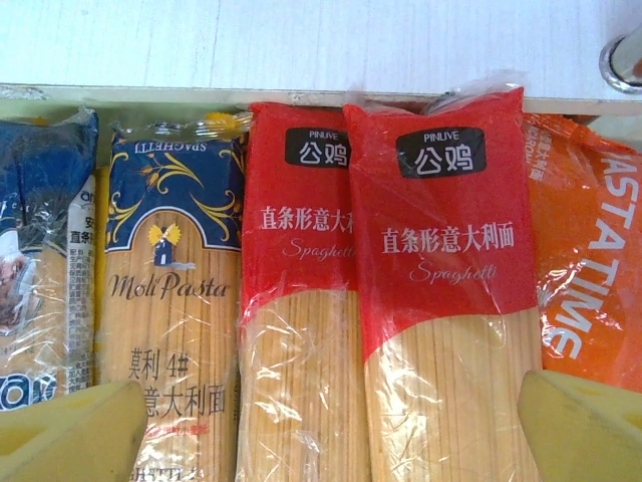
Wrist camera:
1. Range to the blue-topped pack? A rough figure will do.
0.20 m
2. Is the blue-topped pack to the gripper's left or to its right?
left
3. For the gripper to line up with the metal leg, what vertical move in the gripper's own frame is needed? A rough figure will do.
up 0.07 m
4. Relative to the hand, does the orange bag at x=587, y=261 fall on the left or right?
right
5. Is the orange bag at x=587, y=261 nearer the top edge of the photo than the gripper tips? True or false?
true
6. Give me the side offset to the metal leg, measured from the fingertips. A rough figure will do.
right 0.14 m
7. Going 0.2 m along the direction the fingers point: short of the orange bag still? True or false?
false
